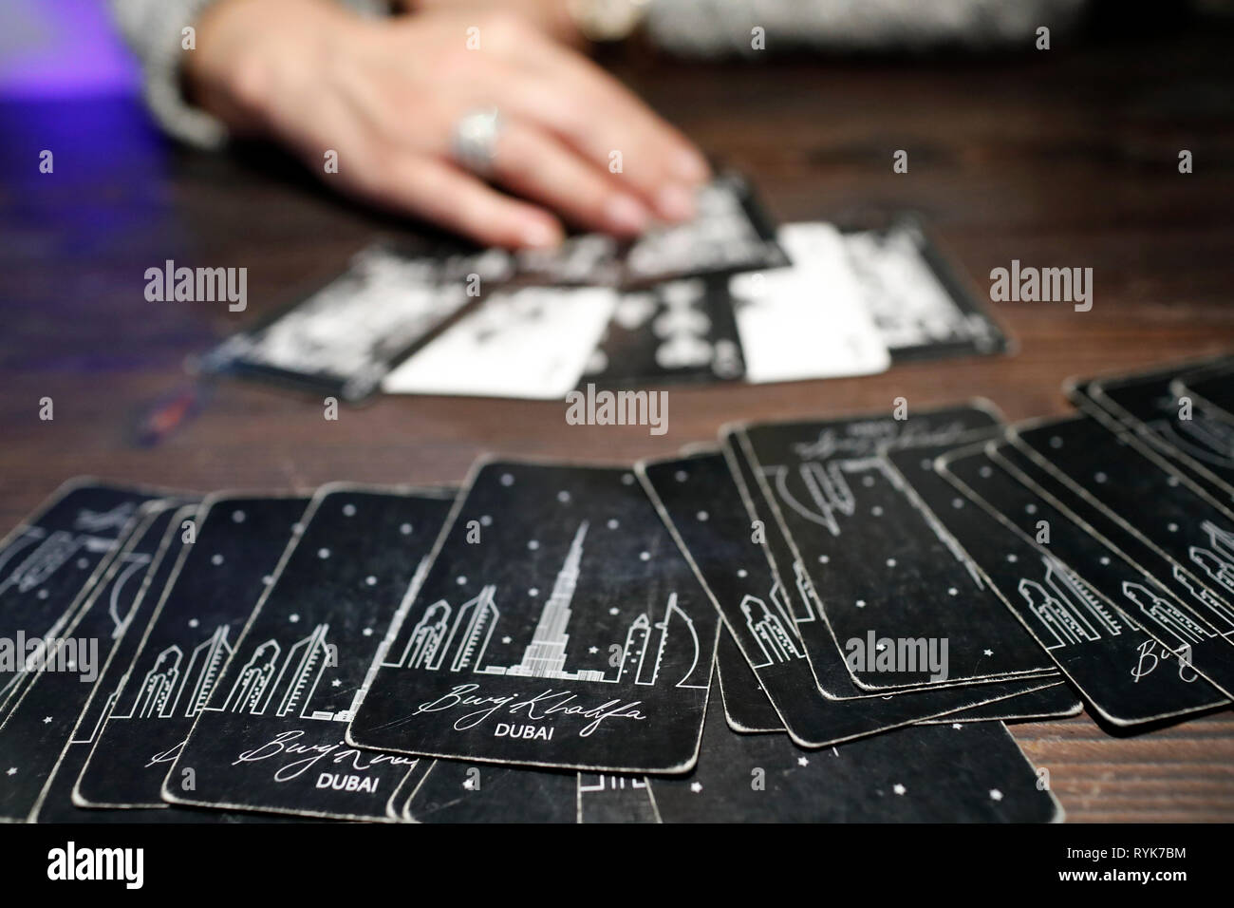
Depth ordering question: the point at (x=768, y=346) in front of the card with skyline illustration located at (x=548, y=632) relative to the camera? (Y/N) N.
Which of the point at (x=303, y=413) and the point at (x=887, y=604) is the camera farther from? The point at (x=303, y=413).
How far is the point at (x=303, y=413) away from the black playing card located at (x=772, y=612)? 13.4 centimeters.
